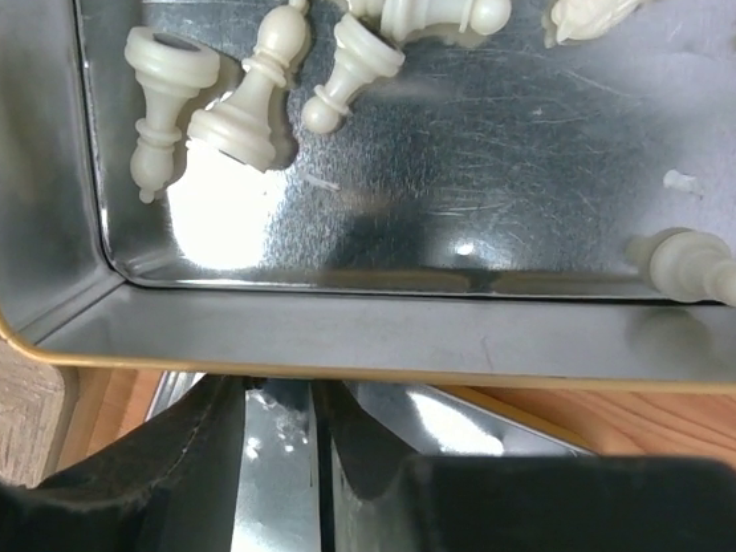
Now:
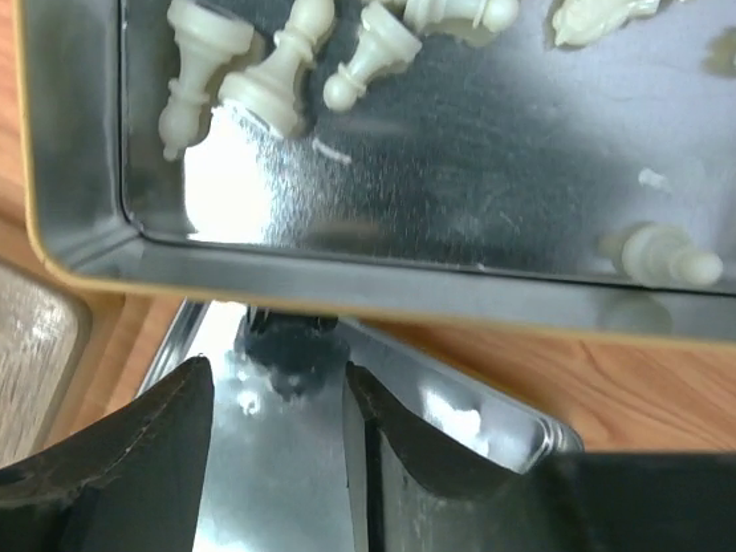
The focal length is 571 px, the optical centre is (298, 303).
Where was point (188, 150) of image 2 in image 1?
[169, 188]
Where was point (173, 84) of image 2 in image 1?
[140, 125]
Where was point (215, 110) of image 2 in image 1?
[190, 145]
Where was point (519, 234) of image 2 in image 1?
[531, 251]
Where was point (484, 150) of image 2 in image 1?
[485, 164]
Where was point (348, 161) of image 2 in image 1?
[336, 188]
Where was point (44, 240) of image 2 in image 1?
[12, 308]
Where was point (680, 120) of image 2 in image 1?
[709, 112]
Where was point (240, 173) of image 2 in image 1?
[223, 208]
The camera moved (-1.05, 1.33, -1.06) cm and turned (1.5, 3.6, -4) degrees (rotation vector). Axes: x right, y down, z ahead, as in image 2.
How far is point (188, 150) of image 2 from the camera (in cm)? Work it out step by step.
Match in image 1: (169, 188)
Lens distortion: small
Without the rotation = (169, 188) rotated by (-1.5, -3.6, 4) degrees = (139, 192)
Shift in x = 139 − 188 = -49 px
Pixels from centre = 139 − 298 = -159 px
Depth = (focal length × move right − pixels from centre × move ahead) / shift = (571 × (-1.05) − (-159) × (-1.06)) / (-49) = (-599.55 − 168.54) / (-49) = -768.09 / (-49) = 15.7 cm
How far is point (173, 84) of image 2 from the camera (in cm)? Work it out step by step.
Match in image 1: (140, 125)
Lens distortion: small
Without the rotation = (140, 125) rotated by (-1.5, -3.6, 4) degrees = (115, 126)
Shift in x = 115 − 173 = -58 px
Pixels from centre = 115 − 298 = -183 px
Depth = (focal length × move right − pixels from centre × move ahead) / shift = (571 × (-1.05) − (-183) × (-1.06)) / (-58) = (-599.55 − 193.98) / (-58) = -793.53 / (-58) = 13.7 cm
